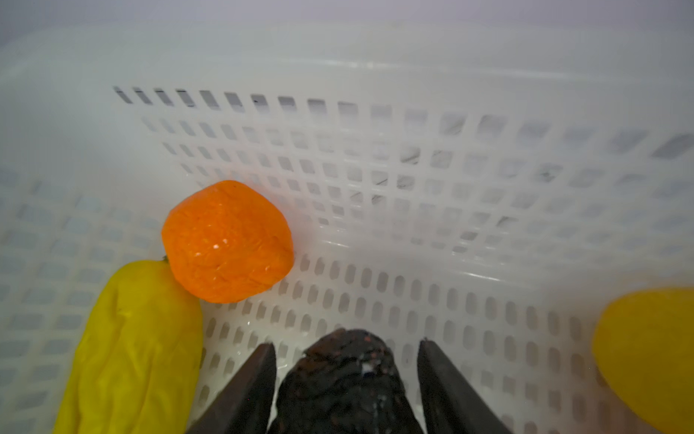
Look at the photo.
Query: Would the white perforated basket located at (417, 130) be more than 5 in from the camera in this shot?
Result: no
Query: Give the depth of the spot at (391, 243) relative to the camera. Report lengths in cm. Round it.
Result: The depth of the spot at (391, 243) is 14 cm.
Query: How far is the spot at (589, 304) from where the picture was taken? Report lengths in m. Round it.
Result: The spot at (589, 304) lies at roughly 0.12 m from the camera.
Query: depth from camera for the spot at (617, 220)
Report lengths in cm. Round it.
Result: The spot at (617, 220) appears at a camera distance of 8 cm.
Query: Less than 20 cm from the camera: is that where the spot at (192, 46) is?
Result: yes
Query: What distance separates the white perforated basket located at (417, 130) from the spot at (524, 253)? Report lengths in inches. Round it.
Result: The straight-line distance between the white perforated basket located at (417, 130) and the spot at (524, 253) is 3 in.
